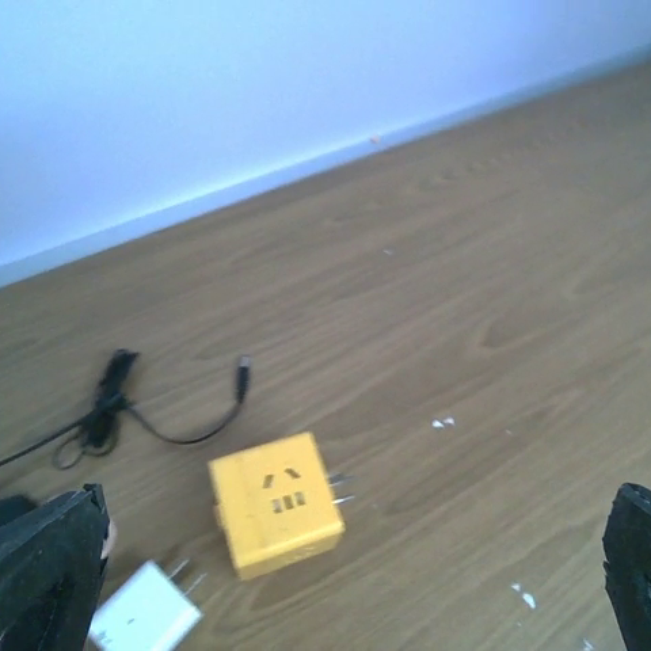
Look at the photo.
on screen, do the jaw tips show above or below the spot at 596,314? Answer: In the image, the jaw tips are below the spot at 596,314.
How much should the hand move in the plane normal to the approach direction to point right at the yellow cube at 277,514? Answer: Go 3.9 cm to the left and 13.5 cm down.
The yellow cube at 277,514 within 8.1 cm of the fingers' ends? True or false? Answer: False
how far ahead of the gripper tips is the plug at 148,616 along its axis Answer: Approximately 11.2 cm.
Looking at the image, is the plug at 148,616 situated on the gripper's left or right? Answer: Left, judging by the image.
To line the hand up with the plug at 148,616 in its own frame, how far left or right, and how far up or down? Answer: The sideways and vertical offset from the gripper's axis to the plug at 148,616 is 10.5 cm to the left and 18.0 cm down.
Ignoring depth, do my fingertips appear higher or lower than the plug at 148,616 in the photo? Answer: The fingertips are higher in the photo.
